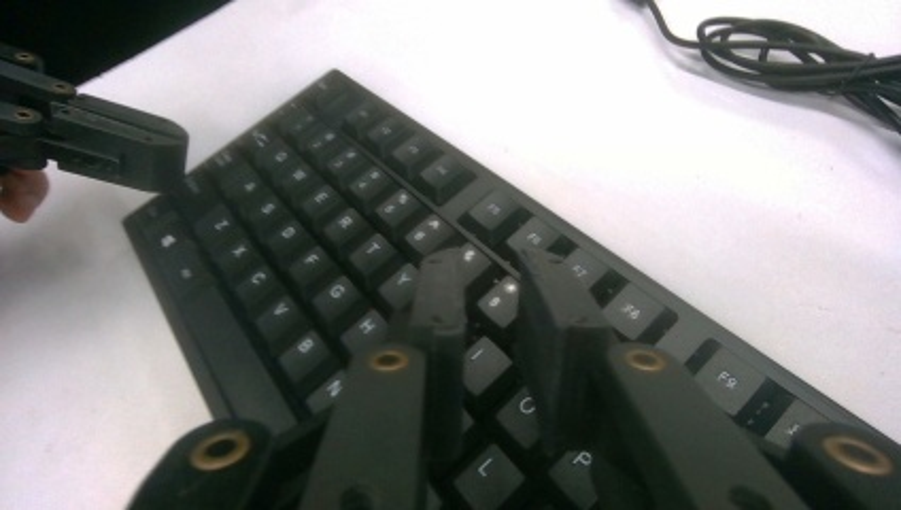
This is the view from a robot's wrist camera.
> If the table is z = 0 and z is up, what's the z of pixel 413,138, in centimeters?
2.0 centimeters.
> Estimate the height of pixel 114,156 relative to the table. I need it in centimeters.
4.8 centimeters.
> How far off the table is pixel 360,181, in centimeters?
1.9 centimeters.
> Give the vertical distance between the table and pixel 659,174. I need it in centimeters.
0.0 centimeters.
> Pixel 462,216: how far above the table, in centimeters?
1.9 centimeters.
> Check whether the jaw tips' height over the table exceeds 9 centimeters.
No.
